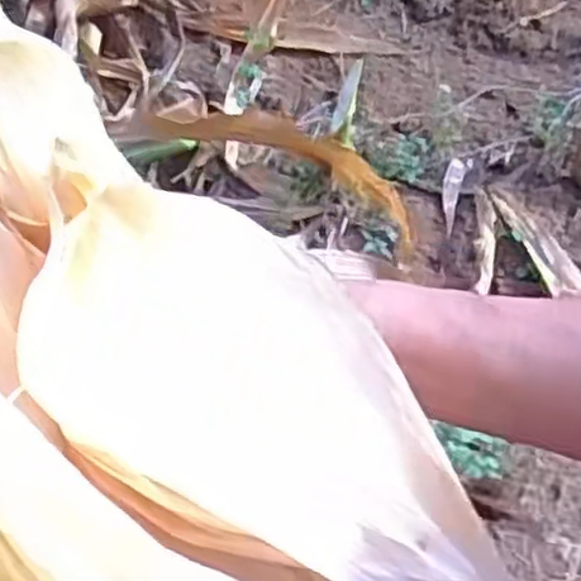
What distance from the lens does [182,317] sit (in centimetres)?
31.0

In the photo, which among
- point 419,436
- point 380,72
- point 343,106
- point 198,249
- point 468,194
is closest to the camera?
point 198,249

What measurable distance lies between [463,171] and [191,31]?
480 mm

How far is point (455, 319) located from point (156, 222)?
160mm

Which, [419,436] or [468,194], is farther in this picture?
[468,194]

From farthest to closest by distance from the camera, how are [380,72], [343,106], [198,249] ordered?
1. [380,72]
2. [343,106]
3. [198,249]

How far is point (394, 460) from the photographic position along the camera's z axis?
0.338m

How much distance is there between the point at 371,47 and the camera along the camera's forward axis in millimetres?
1350

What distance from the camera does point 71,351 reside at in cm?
30.0

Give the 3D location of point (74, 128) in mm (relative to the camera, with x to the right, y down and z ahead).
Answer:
(-84, -63, 321)

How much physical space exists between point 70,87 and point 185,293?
0.089 m

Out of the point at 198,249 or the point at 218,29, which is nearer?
the point at 198,249

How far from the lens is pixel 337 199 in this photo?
1099 mm

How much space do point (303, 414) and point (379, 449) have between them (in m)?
0.033

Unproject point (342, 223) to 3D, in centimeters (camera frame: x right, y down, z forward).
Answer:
(6.2, -8.3, 105.9)

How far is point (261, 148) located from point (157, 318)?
2.744ft

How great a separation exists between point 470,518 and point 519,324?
9.0cm

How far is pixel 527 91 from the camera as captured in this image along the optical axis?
4.328 feet

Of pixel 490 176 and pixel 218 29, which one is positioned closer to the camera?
pixel 490 176

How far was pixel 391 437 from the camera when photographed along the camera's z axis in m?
0.338

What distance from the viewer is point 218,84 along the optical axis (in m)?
1.237

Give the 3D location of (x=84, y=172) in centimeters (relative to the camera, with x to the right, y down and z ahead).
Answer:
(-7.0, -4.0, 28.4)

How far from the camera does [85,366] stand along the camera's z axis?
302 millimetres
